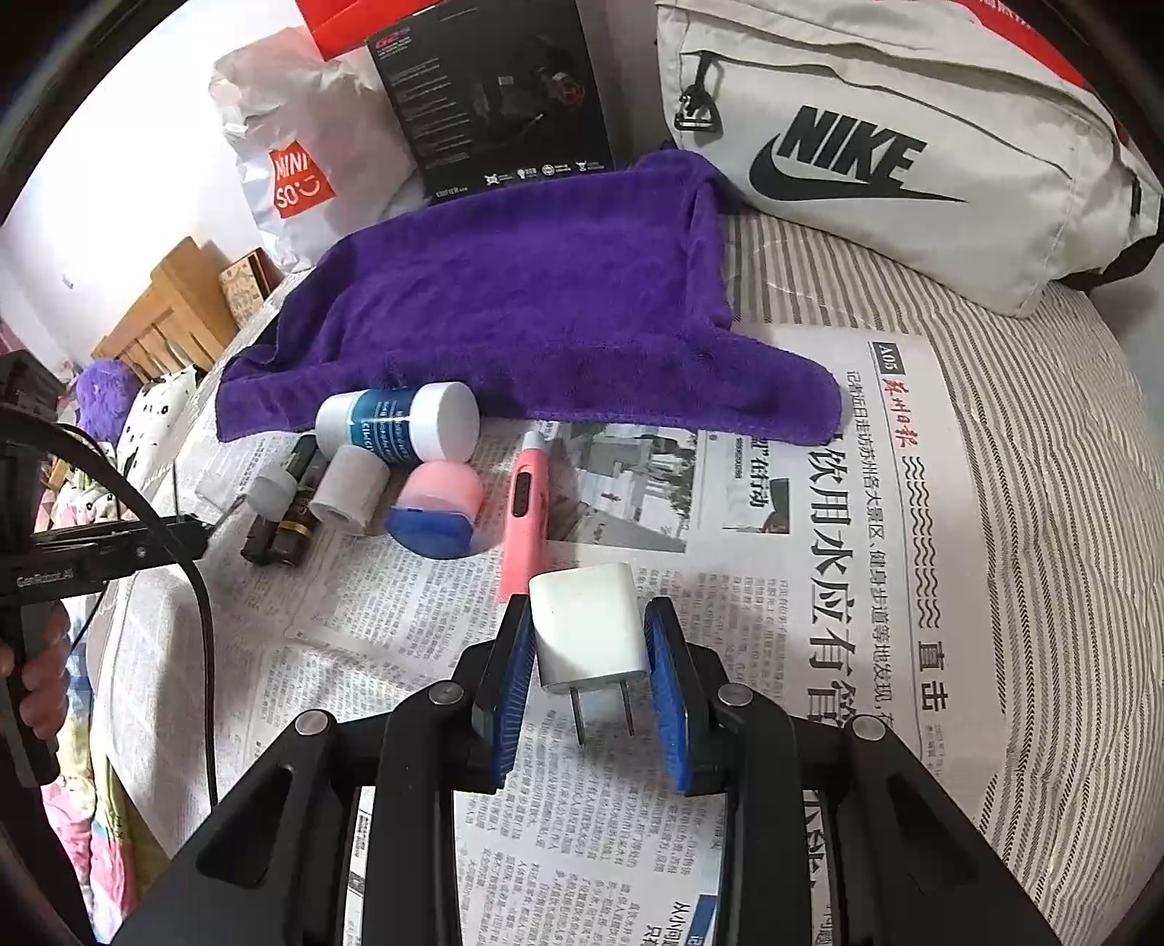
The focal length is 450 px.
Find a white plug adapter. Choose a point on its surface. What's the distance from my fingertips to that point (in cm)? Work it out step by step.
Where the fingertips would meet: at (595, 618), depth ≈ 12.9 cm
White plug adapter: at (588, 623), depth ≈ 10.3 cm
Ahead = object depth - fingertip depth = 10.3 - 12.9 = -2.6 cm
Right of the fingertips ≈ -0.2 cm
Down from the fingertips ≈ -0.6 cm
Total distance = √(ahead² + right² + down²) = √((-2.6)² + (-0.2)² + (-0.6)²) = 2.7 cm
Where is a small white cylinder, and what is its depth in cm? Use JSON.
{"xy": [349, 491], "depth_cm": 16.9}
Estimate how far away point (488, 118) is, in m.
0.308
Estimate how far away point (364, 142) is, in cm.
30.6
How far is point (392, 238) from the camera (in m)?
0.326
